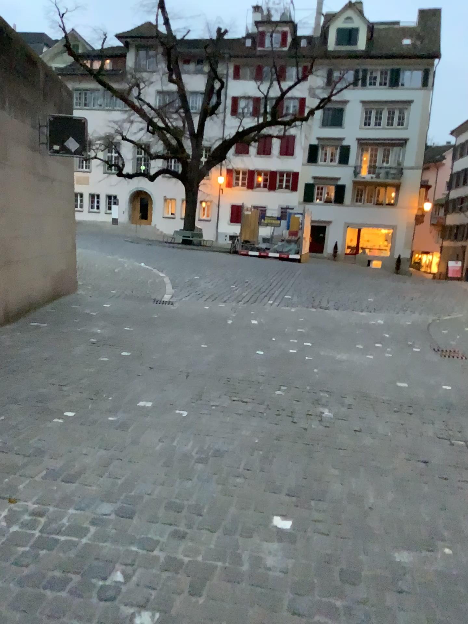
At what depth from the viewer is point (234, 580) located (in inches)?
79.4

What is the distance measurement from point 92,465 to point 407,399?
9.93 feet

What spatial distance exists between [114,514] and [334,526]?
1041mm

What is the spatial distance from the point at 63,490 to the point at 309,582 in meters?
1.24

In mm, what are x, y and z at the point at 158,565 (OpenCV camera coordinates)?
(-297, 1038, 2051)

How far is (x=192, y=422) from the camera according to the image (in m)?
3.65

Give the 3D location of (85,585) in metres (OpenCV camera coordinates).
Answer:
(-0.54, 1.03, 1.89)

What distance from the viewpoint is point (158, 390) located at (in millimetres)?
4250

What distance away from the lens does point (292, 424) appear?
150 inches

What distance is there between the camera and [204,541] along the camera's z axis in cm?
225

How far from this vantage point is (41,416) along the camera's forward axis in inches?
136

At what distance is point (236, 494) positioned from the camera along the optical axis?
2.67 meters

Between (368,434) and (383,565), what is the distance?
1605 millimetres

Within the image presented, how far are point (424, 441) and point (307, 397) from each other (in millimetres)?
1069

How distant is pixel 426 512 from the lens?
272 centimetres

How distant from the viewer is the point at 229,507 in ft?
8.34

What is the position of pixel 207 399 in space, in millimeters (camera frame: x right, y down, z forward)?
(-209, 764, 4156)
